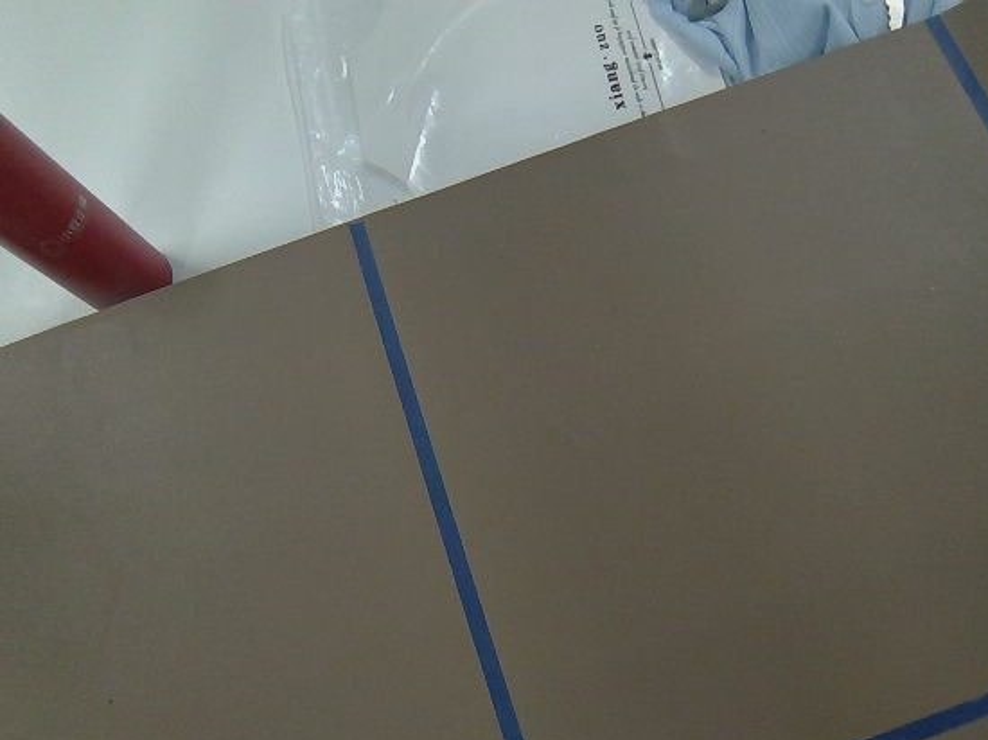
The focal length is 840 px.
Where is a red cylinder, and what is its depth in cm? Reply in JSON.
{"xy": [72, 234], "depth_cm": 50.5}
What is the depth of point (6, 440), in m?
0.52
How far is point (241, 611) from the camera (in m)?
0.48
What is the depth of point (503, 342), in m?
0.51
